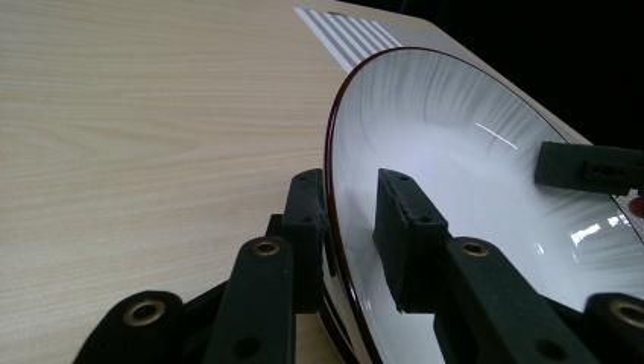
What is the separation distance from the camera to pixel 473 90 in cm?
19.5

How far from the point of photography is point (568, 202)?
0.623ft

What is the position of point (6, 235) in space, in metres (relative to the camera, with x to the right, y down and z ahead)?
(-0.137, 0.023, 0.142)

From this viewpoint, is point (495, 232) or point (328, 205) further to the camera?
point (495, 232)

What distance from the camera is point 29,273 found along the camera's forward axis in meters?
0.14

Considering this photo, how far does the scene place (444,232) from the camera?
7.4 centimetres

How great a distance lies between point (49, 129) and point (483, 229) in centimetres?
25.1

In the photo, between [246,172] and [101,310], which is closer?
[101,310]

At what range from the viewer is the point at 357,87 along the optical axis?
0.16 meters

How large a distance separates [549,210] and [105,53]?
0.33 m

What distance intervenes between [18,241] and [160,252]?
2.22 inches

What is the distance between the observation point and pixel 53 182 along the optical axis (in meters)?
0.17

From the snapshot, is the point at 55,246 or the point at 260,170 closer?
the point at 55,246

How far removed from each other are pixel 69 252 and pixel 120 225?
2.3 cm

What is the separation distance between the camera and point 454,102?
7.57 inches

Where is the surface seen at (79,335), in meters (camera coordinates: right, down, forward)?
(-0.093, 0.059, 0.125)

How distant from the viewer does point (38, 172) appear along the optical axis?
16.7 cm

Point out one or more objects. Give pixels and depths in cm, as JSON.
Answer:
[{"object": "plate", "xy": [456, 152], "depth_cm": 19.3}]
